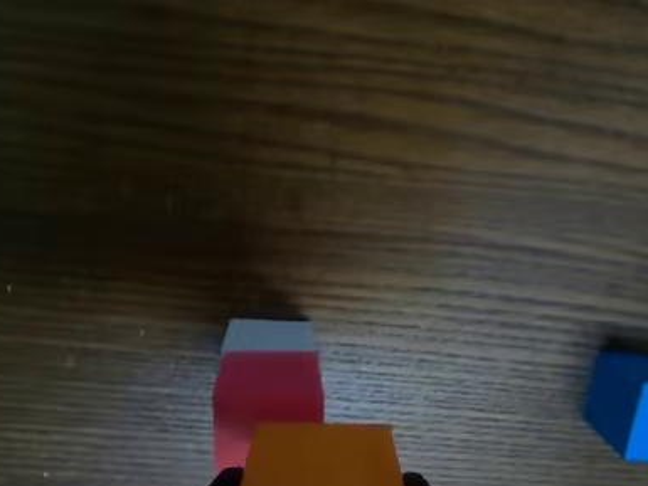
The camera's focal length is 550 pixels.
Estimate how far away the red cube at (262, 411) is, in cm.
12.7
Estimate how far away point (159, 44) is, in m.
0.152
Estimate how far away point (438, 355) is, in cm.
18.0
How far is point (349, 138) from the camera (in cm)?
16.1
